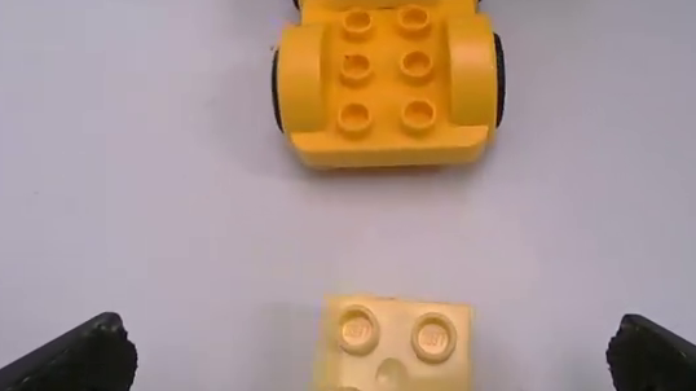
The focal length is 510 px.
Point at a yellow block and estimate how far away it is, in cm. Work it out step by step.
Location: (384, 88)
Opposite edges: (279, 88), (495, 73)
Apparent span = sqrt((495 - 279)^2 + (88 - 73)^2) = 217 px
Physical span ≈ 5.4 cm
Depth = focal length * physical span / apparent span = 510 * 5.4 / 217 = 12.7 cm
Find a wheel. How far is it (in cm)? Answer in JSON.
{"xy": [274, 62], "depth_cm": 13.6}
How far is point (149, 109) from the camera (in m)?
0.166
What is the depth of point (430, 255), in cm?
13.4
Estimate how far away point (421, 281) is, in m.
0.131
